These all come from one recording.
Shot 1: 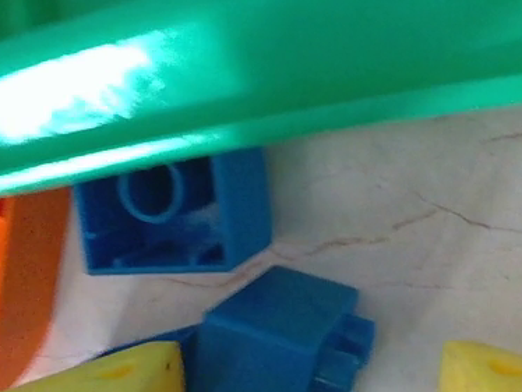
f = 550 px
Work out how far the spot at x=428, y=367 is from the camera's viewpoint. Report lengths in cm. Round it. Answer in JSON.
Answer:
{"estimate_cm": 11}
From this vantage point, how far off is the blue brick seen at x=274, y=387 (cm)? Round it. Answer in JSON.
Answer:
{"estimate_cm": 9}
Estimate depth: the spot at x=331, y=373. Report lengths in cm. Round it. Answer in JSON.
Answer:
{"estimate_cm": 9}
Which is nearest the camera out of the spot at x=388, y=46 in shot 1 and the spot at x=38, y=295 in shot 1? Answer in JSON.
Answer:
{"estimate": "spot at x=388, y=46 in shot 1"}
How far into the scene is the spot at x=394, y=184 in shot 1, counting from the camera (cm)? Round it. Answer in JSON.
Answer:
{"estimate_cm": 11}
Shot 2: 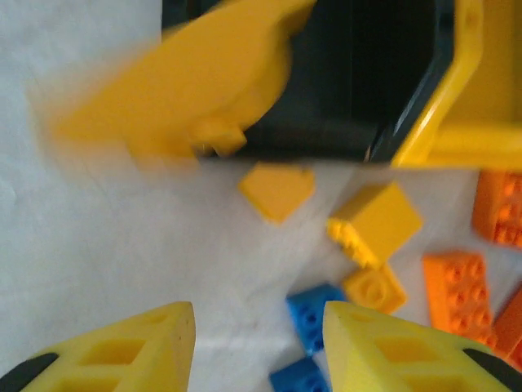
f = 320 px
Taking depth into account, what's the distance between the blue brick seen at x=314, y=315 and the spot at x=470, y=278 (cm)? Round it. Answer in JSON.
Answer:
{"estimate_cm": 11}
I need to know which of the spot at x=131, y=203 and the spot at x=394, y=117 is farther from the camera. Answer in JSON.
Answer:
{"estimate": "spot at x=131, y=203"}
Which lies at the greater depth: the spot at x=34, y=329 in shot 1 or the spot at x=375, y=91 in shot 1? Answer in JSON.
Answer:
{"estimate": "spot at x=34, y=329 in shot 1"}
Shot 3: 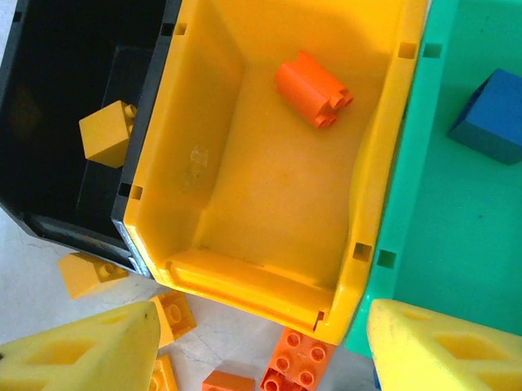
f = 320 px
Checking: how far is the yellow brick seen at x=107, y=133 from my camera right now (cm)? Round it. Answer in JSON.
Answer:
{"estimate_cm": 23}
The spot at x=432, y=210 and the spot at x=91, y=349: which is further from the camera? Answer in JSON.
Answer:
{"estimate": "spot at x=432, y=210"}
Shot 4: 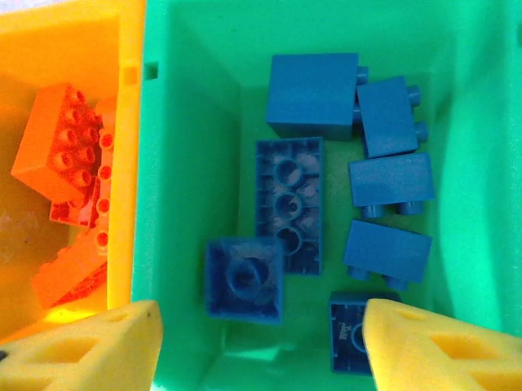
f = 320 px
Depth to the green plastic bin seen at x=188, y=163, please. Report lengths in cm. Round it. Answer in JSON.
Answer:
{"estimate_cm": 12}
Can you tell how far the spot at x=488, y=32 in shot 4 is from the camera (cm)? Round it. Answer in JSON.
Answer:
{"estimate_cm": 9}
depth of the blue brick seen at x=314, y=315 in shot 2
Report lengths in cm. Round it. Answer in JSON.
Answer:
{"estimate_cm": 18}
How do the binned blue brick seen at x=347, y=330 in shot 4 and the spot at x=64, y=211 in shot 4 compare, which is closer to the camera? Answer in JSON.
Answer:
{"estimate": "binned blue brick seen at x=347, y=330 in shot 4"}
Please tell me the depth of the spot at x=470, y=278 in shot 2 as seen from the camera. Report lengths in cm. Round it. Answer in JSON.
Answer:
{"estimate_cm": 20}
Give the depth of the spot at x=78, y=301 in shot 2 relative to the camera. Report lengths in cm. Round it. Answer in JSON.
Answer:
{"estimate_cm": 18}
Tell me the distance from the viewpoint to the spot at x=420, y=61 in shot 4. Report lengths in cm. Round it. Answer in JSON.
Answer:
{"estimate_cm": 15}
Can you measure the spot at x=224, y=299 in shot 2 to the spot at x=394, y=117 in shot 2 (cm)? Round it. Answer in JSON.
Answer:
{"estimate_cm": 14}
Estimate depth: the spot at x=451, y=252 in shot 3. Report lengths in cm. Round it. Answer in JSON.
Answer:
{"estimate_cm": 19}
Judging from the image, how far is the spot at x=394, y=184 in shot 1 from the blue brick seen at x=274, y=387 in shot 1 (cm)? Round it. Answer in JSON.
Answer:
{"estimate_cm": 4}
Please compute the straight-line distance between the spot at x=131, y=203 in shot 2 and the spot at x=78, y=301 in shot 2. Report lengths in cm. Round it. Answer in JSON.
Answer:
{"estimate_cm": 6}
